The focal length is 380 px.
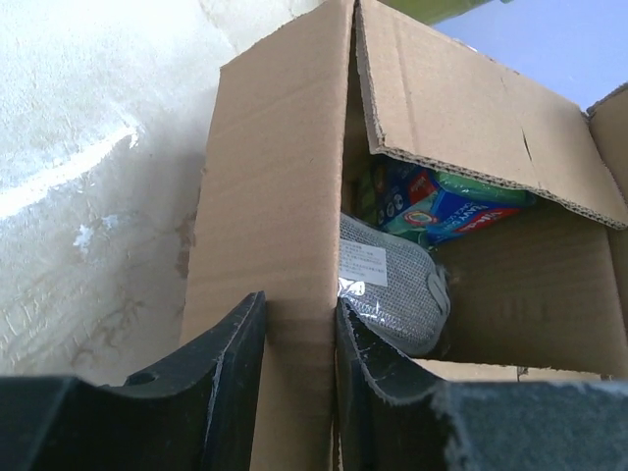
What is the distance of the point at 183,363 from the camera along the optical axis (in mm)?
81

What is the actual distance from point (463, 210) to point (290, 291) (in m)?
0.185

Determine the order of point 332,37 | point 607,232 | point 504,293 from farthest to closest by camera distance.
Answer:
point 504,293 → point 607,232 → point 332,37

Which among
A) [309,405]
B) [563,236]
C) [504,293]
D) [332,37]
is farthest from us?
[504,293]

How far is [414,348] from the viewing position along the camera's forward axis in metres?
0.271

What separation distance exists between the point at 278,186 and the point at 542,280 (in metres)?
0.216

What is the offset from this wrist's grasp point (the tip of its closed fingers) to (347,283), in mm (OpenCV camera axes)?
(26, 5, 104)

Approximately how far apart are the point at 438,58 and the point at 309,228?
0.384 feet

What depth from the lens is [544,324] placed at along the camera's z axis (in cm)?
26.7

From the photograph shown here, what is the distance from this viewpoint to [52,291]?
221 millimetres

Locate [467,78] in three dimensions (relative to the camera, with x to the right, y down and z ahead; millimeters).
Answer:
(76, -83, 196)

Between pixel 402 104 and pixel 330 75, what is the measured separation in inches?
1.32

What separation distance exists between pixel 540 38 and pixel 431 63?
593mm

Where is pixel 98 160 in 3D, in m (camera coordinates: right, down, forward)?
(-0.144, -0.051, 0.245)

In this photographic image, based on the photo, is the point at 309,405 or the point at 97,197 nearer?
the point at 309,405

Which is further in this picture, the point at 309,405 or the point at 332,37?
the point at 332,37

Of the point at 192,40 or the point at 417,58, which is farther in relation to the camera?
the point at 192,40

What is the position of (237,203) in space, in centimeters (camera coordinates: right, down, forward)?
(-3.7, -1.6, 17.2)

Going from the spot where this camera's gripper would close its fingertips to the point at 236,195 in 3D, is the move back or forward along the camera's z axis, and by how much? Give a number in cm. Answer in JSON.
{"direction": "forward", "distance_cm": 2.5}

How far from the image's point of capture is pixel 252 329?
0.339 ft

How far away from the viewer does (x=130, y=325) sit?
251 millimetres

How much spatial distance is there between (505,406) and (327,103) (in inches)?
5.69

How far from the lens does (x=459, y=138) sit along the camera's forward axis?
0.173 m

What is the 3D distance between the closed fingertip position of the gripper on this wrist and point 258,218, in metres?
0.040

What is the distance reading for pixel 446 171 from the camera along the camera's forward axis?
167 mm

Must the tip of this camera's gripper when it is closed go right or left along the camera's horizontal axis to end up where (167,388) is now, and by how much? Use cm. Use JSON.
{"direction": "left", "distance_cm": 1.7}

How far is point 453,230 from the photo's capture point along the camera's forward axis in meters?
0.309
